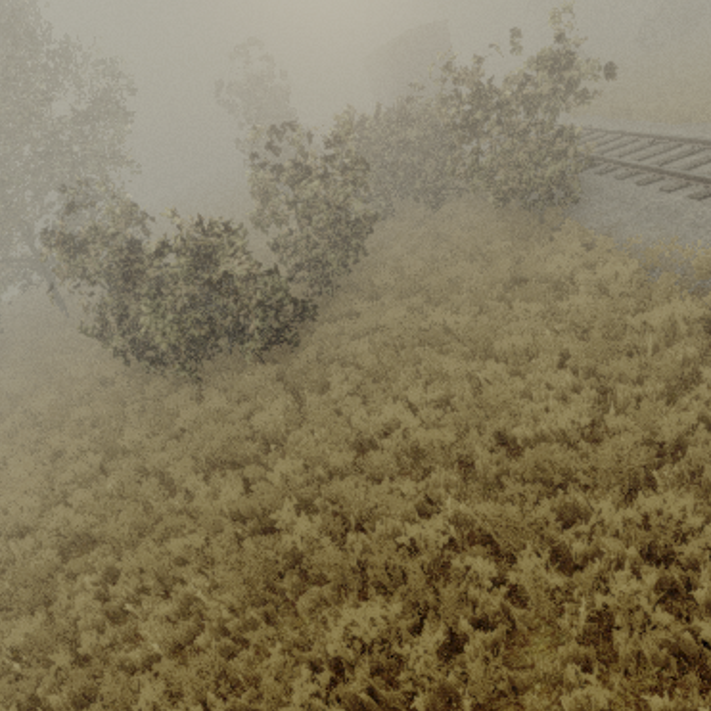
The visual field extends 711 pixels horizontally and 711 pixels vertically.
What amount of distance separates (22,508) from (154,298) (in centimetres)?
478

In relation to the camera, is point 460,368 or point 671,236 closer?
point 460,368

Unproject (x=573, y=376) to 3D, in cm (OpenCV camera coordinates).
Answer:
(306, 35, 889)

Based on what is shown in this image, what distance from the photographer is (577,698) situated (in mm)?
4669

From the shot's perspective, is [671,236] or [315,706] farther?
[671,236]

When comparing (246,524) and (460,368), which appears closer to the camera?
(246,524)

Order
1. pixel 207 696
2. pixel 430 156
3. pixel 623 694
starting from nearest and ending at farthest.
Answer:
pixel 623 694
pixel 207 696
pixel 430 156

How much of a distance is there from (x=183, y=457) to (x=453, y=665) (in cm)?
659

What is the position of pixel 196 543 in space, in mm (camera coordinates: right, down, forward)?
(-2106, 2492, 7734)

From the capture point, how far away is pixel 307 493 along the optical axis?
28.2 feet

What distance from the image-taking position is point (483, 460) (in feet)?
25.5

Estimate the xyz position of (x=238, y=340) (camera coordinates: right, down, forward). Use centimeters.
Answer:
(-270, -29, 1399)

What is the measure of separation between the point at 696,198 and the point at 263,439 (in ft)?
31.0

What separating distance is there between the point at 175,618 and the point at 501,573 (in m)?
3.92

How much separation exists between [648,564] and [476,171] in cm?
1119

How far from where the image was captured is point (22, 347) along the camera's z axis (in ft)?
72.0

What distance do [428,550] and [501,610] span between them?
1371 millimetres

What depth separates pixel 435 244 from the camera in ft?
58.7

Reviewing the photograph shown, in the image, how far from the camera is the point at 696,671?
4884mm

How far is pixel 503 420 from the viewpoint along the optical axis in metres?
8.42

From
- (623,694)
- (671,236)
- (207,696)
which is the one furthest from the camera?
(671,236)

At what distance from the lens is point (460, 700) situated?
521cm
